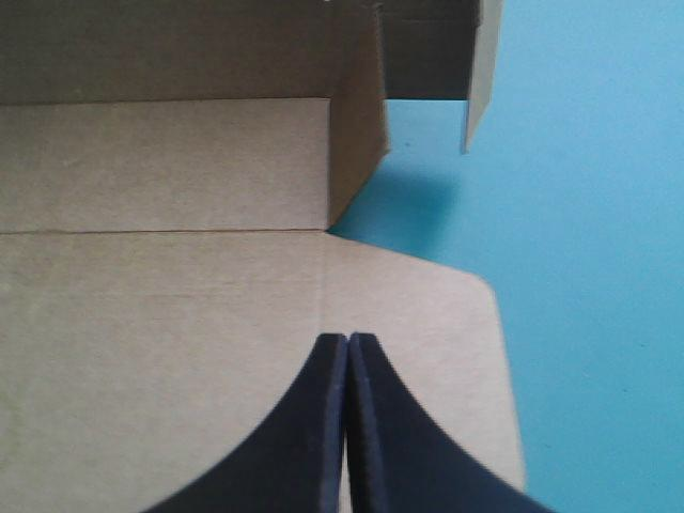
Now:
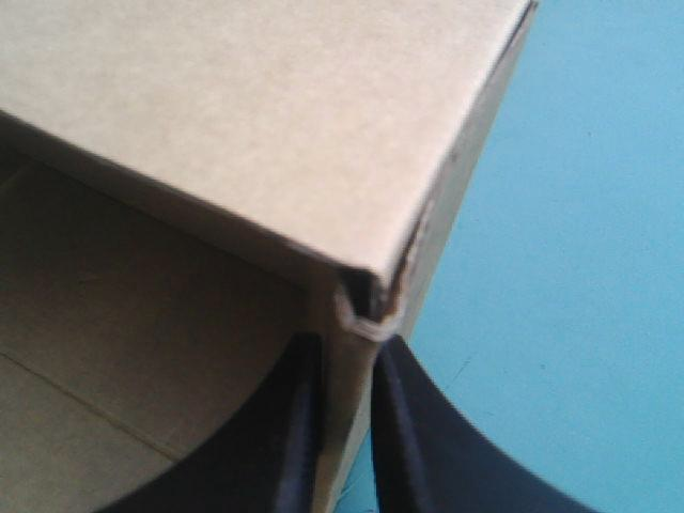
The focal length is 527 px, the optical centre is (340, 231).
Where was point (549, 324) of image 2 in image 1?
[408, 119]
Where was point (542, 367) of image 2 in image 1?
[405, 142]
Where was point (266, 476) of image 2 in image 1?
on the gripper
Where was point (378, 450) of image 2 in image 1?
on the gripper
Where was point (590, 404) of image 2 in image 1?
[438, 156]
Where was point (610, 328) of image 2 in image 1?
[449, 115]
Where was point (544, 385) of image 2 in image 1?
[407, 151]
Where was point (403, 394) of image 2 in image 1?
on the gripper
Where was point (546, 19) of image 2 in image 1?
out of view
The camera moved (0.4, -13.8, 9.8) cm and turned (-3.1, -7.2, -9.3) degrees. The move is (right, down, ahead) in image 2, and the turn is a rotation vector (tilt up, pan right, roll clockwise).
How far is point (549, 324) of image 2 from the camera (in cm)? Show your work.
Match in image 1: (408, 119)
Lens distortion: small
Without the rotation = (408, 119) rotated by (3.1, 7.2, 9.3) degrees = (498, 104)
Shift in y = 104 - 324 = -220 px
Pixels from centre = 104 - 231 = -127 px
Depth = (focal length * move down - pixels from centre * move ahead) / shift = (527 * (-13.8) - (-127) * 9.8) / (-220) = (-7272.6 - (-1244.6)) / (-220) = -6028 / (-220) = 27.4 cm
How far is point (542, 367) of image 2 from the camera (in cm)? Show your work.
Match in image 1: (405, 142)
Lens distortion: small
Without the rotation = (405, 142) rotated by (3.1, 7.2, 9.3) degrees = (491, 127)
Shift in y = 127 - 367 = -240 px
Pixels from centre = 127 - 231 = -104 px
Depth = (focal length * move down - pixels from centre * move ahead) / shift = (527 * (-13.8) - (-104) * 9.8) / (-240) = (-7272.6 - (-1019.2)) / (-240) = -6253.4 / (-240) = 26.1 cm
